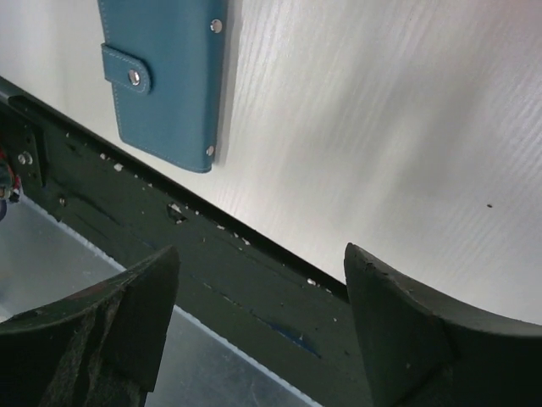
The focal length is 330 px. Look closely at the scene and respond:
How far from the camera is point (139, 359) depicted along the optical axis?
0.100m

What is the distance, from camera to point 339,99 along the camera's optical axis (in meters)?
0.169

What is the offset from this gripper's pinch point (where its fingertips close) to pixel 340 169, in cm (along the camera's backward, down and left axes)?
(-3.7, -4.1, -4.3)

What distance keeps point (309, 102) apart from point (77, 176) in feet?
0.803

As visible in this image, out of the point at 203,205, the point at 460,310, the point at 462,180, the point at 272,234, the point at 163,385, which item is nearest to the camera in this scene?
the point at 460,310

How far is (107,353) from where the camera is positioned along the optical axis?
0.079 metres

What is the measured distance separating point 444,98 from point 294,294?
0.524 ft

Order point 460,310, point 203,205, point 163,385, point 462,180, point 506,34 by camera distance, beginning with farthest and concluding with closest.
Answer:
point 163,385 > point 203,205 > point 462,180 > point 506,34 > point 460,310

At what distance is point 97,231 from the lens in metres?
0.329

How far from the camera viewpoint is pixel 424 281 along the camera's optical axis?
0.190 metres

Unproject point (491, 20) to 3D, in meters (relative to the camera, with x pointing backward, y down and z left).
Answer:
(-0.128, -0.073, -0.086)

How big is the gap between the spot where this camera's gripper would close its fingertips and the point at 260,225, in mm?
84

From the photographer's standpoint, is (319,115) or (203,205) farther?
(203,205)

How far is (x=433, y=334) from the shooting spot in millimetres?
71

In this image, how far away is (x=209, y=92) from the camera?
0.190 m

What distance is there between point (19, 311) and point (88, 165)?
44.5 centimetres

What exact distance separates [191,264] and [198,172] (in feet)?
0.318

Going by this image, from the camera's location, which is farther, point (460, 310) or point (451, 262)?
point (451, 262)

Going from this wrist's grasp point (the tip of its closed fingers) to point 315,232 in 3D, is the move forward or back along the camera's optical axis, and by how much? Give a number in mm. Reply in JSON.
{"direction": "forward", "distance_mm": 63}

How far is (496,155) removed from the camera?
0.482 feet

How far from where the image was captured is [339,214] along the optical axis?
19.9 cm

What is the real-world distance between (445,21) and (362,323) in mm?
126

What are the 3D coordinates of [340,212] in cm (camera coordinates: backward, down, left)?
(-19.7, 0.4, -4.2)

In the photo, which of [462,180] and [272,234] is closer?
[462,180]

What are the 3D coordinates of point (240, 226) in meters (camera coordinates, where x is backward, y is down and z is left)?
(-0.244, 0.015, 0.023)

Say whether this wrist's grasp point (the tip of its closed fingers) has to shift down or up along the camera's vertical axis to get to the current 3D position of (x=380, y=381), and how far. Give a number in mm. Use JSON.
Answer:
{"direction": "down", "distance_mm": 35}

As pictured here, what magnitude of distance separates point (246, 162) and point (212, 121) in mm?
33
